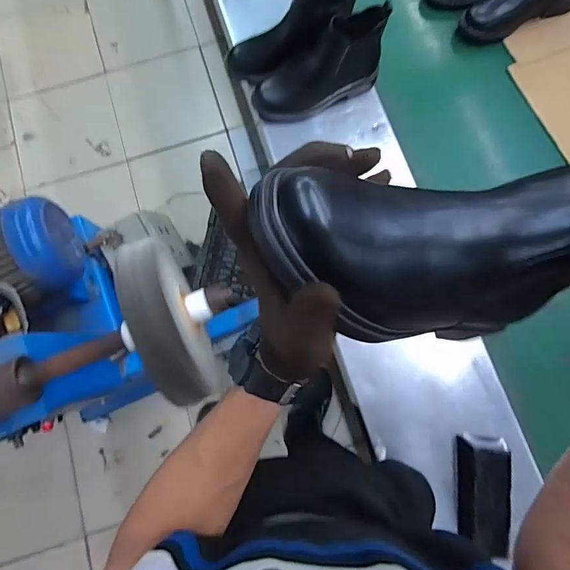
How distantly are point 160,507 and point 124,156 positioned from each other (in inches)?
57.26

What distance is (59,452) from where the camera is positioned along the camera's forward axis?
153.7cm

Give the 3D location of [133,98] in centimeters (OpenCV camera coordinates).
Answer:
(-60.6, -74.6, 153.6)

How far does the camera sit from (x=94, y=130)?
1.512 meters

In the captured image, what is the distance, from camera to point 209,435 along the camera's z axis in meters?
0.337

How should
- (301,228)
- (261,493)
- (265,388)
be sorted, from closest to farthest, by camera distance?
(301,228)
(265,388)
(261,493)

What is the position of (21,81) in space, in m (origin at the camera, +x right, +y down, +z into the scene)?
(-1.037, -0.804, 1.492)

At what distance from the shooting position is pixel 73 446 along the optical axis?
1.366 m

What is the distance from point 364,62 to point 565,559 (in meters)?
0.691

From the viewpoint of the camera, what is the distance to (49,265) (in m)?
0.818

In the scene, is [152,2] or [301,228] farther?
[152,2]

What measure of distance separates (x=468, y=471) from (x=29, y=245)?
34.04 inches

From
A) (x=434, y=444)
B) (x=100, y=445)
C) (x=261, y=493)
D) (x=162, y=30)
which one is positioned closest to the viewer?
(x=261, y=493)

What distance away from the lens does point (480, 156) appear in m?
0.851

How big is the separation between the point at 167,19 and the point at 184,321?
1509 millimetres

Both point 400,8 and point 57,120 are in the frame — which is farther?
point 57,120

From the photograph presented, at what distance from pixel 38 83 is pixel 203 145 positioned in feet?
2.378

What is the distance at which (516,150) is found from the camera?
31.47 inches

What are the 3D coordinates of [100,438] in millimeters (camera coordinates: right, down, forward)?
(-614, 499, 1390)

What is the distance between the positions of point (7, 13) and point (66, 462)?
5.774ft

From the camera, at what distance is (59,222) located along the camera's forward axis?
86.7 cm

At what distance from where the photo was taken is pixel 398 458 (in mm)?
672

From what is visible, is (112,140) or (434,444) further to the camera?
(112,140)
